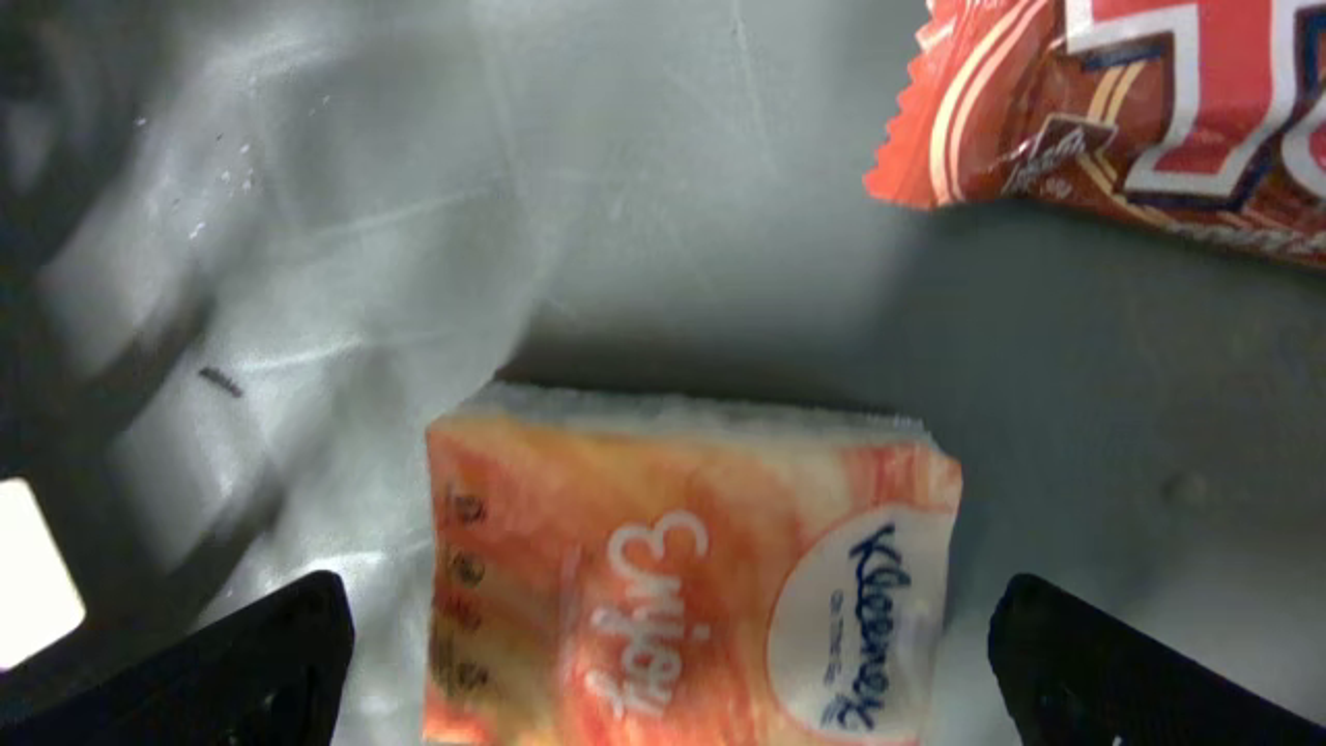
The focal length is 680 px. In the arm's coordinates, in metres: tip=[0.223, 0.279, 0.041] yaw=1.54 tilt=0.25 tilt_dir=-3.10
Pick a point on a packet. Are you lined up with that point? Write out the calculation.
Packet: pixel (693, 546)
Spot straight below the gripper: (660, 611)
Error right in the picture ≈ 0.004 m
Error up in the picture ≈ 0.013 m
Picture right, in the arm's axes = (cos(yaw), sin(yaw)) = (cos(1.54), sin(1.54)) = (0.031, 1.000)
Picture up, in the arm's axes = (-sin(yaw), cos(yaw)) = (-1.000, 0.031)
Move = error right × picture right + error up × picture up = 0.004 × (0.031, 1.000) + 0.013 × (-1.000, 0.031) = (-0.013, 0.004) m
New position = tip + move = (0.223, 0.279) + (-0.013, 0.004) = (0.210, 0.283) m
Length of the move = √((-0.013)² + 0.004²) = 0.014 m
Lined up (within 0.02 m)? 0.014 < 0.02, so yes
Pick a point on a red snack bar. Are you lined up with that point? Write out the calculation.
Red snack bar: pixel (1130, 110)
Spot straight below the gripper: (660, 611)
Error right in the picture ≈ 0.055 m
Error up in the picture ≈ 0.067 m
Picture right, in the arm's axes = (cos(yaw), sin(yaw)) = (cos(1.54), sin(1.54)) = (0.031, 1.000)
Picture up, in the arm's axes = (-sin(yaw), cos(yaw)) = (-1.000, 0.031)
Move = error right × picture right + error up × picture up = 0.055 × (0.031, 1.000) + 0.067 × (-1.000, 0.031) = (-0.065, 0.057) m
New position = tip + move = (0.223, 0.279) + (-0.065, 0.057) = (0.158, 0.336) m
Length of the move = √((-0.065)² + 0.057²) = 0.086 m
Lined up (within 0.02 m)? 0.086 ≥ 0.02, so no
